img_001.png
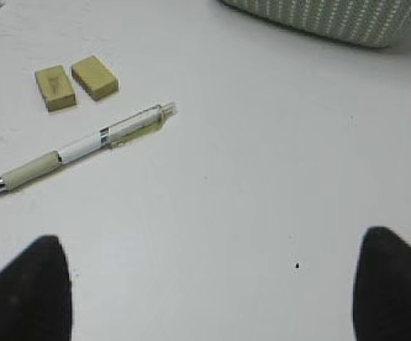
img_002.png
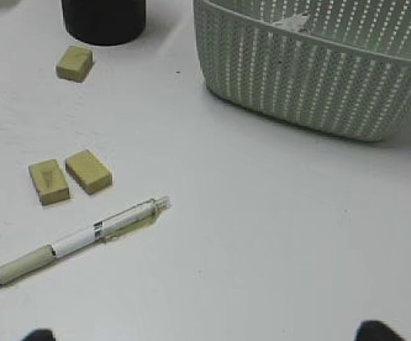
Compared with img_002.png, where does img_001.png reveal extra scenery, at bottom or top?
bottom
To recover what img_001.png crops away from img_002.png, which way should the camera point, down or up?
up
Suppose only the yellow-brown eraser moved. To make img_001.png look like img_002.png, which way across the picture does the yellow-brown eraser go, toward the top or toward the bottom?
toward the bottom
